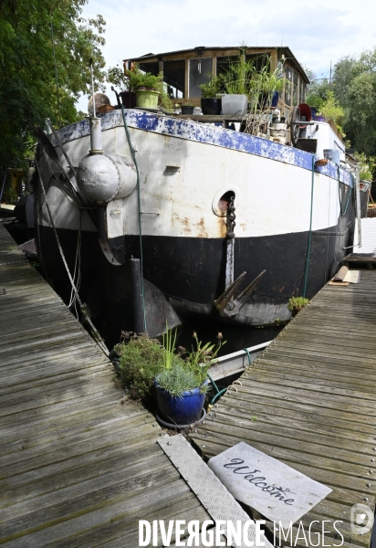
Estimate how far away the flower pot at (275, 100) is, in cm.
758.2
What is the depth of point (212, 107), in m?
7.582
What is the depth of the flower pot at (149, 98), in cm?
628.9
